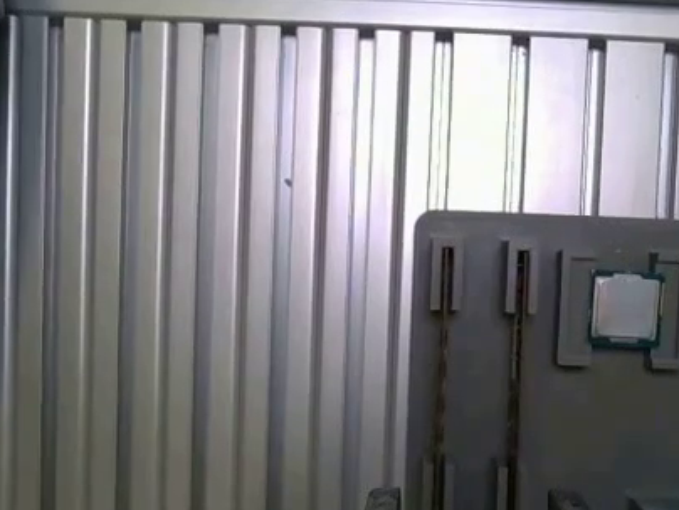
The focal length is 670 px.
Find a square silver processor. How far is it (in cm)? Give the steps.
Location: (622, 297)
Opposite edges: (624, 343), (627, 272)
Size in pixels = √((627 − 624)² + (343 − 272)²) = 71 px
Actual size ≈ 3.5 cm
Distance = focal length × actual size ÷ size in pixels = 670 × 3.5 ÷ 71 = 33.0 cm
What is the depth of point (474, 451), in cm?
33.9
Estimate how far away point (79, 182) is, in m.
0.341
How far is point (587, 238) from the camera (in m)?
0.335
